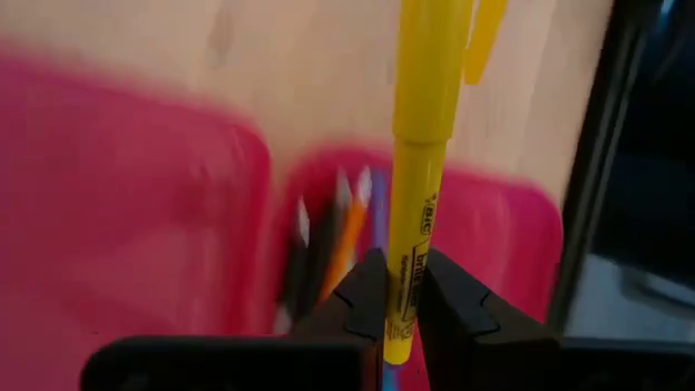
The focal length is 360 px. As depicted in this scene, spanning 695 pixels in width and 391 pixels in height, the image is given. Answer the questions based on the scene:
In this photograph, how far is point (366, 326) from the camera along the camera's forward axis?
0.197 feet

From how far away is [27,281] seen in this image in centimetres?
16.5

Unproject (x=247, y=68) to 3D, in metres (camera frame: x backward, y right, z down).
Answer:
(-0.188, -0.052, -0.066)

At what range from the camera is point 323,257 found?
0.634ft

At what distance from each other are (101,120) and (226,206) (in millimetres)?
69

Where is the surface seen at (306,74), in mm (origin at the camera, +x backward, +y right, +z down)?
(-197, -22, -66)

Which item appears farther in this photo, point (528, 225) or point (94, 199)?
point (528, 225)

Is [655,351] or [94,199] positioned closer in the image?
[655,351]

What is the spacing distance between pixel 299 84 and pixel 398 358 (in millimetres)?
149

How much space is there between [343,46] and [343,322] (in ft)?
0.573

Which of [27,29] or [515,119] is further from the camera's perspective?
[515,119]

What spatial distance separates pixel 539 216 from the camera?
24.8 cm

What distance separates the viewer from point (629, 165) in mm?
269

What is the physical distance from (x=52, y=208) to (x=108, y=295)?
0.048 meters

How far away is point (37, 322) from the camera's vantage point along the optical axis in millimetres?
167

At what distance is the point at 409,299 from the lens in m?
0.085

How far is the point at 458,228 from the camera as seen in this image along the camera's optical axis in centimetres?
22.7

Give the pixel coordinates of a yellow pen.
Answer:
(419, 128)
